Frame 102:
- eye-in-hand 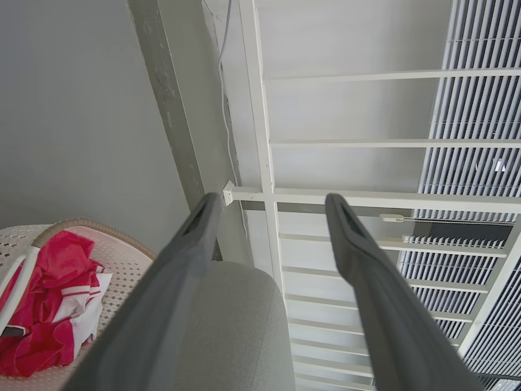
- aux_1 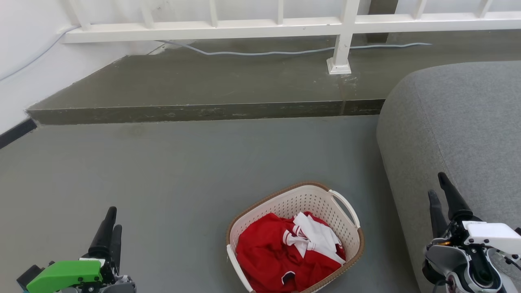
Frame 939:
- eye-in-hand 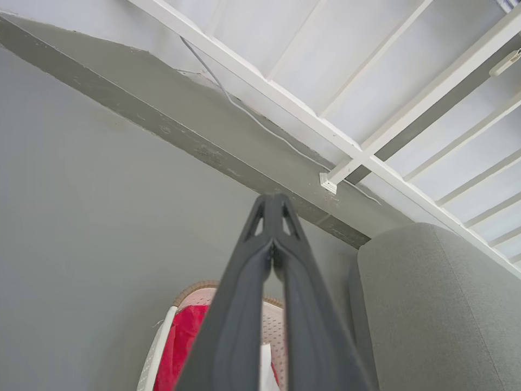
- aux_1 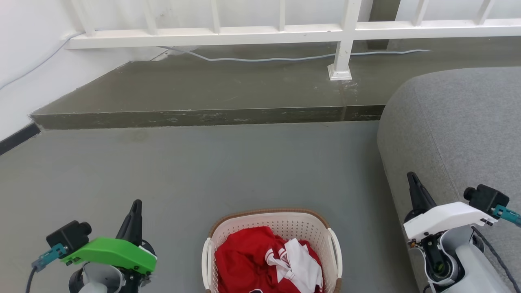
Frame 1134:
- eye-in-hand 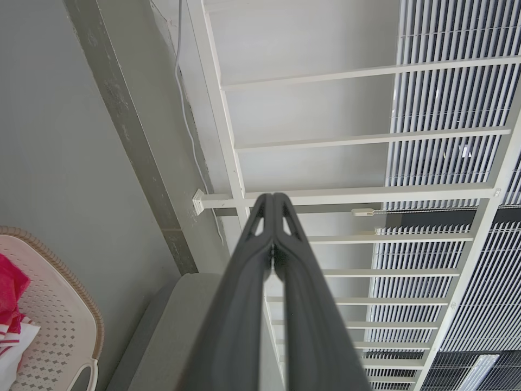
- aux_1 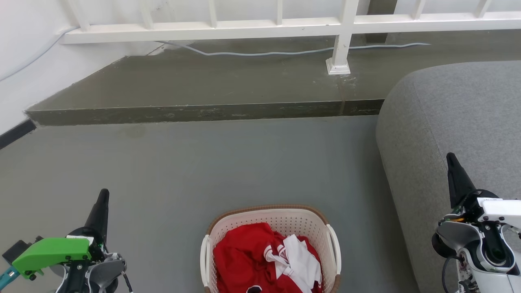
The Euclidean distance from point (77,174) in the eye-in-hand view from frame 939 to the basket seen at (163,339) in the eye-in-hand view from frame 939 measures 39.7 cm.
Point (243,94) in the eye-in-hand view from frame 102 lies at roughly 100.4 cm from the camera.
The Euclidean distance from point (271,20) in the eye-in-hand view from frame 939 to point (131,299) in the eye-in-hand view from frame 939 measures 87.0 cm.
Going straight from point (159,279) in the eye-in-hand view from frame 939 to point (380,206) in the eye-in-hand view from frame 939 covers 94.5 cm.
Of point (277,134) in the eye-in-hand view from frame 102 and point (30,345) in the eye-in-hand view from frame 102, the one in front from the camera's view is point (30,345) in the eye-in-hand view from frame 102.
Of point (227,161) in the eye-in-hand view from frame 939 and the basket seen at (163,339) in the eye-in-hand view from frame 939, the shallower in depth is the basket seen at (163,339) in the eye-in-hand view from frame 939.
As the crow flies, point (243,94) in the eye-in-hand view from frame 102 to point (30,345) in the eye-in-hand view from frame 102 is 91.4 cm.
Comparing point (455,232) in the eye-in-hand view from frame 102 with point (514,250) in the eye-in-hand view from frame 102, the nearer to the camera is point (514,250) in the eye-in-hand view from frame 102.
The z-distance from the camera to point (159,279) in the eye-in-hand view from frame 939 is 51.4 cm.
